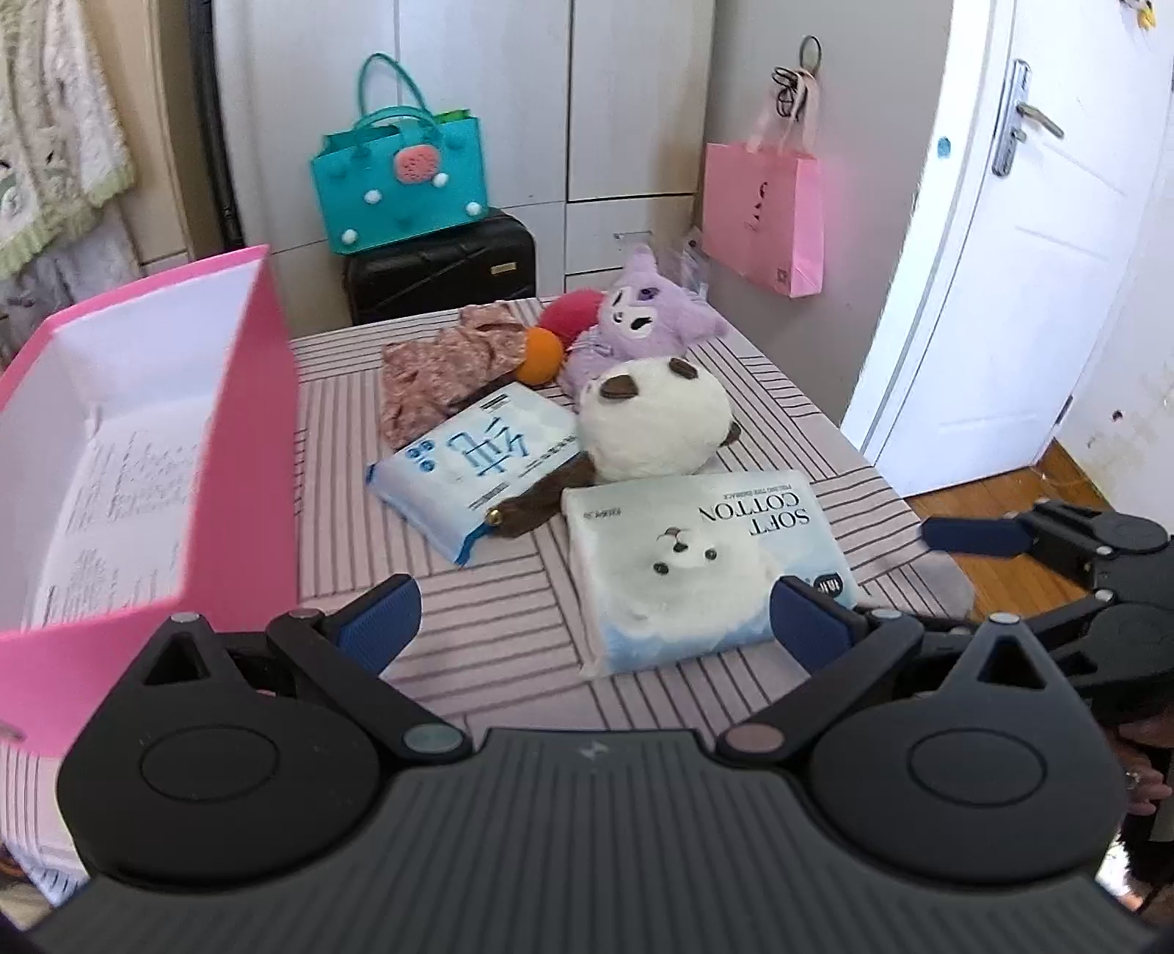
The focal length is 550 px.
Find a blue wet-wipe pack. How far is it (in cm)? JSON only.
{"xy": [491, 452], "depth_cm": 31.2}
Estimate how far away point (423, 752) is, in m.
0.057
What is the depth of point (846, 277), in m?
0.864
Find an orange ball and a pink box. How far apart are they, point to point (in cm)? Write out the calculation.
Orange ball: pixel (544, 349), depth ~ 36.4 cm
Pink box: pixel (148, 409), depth ~ 32.8 cm
Gap in the image plane ~ 32.1 cm
Depth gap = 36.4 - 32.8 = 3.6 cm
Distance = sqrt(gap in the image plane**2 + depth gap**2) = sqrt(32.1**2 + 3.6**2) = 32.3 cm
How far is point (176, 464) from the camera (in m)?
0.295
